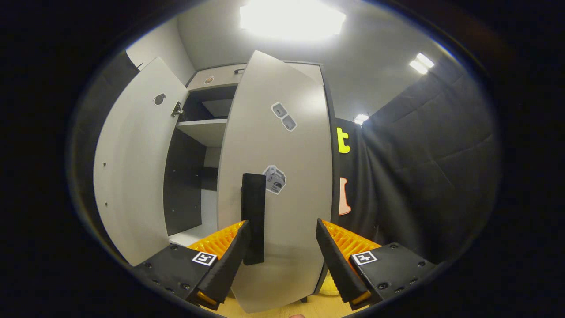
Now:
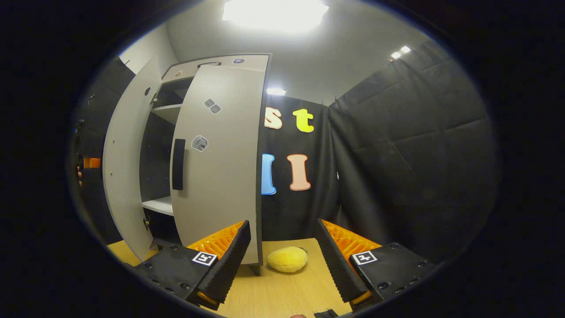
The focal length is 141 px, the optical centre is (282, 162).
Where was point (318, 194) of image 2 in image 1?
[357, 217]
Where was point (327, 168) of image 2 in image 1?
[366, 190]
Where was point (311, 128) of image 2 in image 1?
[348, 148]
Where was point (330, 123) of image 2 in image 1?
[365, 142]
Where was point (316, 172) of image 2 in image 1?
[354, 195]
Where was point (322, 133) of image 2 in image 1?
[358, 153]
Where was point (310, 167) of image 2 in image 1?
[349, 190]
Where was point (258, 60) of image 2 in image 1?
[310, 71]
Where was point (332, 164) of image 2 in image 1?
[370, 185]
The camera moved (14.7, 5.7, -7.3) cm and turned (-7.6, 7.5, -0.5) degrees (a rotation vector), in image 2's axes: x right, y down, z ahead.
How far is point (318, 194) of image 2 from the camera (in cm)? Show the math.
Same point in image 1: (357, 217)
Lens distortion: too large to triangulate
Estimated depth ≈ 102.2 cm
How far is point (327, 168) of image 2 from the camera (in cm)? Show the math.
Same point in image 1: (366, 190)
Lens distortion: too large to triangulate
Estimated depth ≈ 107.6 cm
